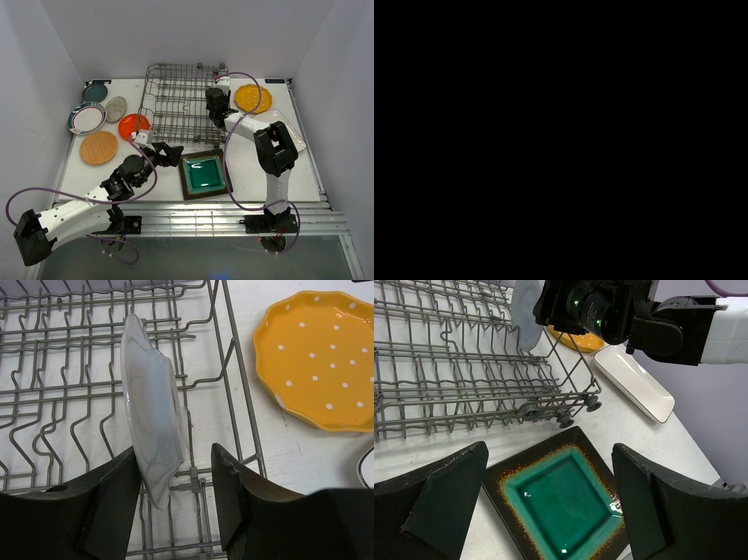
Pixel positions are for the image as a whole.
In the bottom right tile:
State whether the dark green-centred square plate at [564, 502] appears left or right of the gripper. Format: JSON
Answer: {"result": "right"}
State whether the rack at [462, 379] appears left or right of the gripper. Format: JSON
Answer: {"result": "left"}
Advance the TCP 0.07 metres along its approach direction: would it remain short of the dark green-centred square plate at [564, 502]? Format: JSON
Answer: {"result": false}
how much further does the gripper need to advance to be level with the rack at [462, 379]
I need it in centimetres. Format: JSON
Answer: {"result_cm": 22.2}
